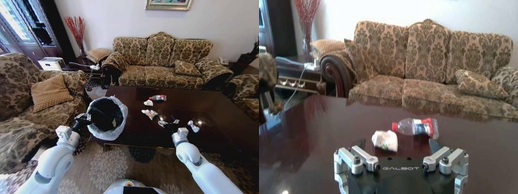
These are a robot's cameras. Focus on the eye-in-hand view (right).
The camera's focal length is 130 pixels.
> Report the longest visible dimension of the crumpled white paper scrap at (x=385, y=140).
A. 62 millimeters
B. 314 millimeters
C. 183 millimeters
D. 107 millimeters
D
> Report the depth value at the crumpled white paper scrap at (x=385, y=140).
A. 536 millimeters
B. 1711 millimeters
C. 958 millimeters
A
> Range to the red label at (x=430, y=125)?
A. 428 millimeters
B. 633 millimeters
B
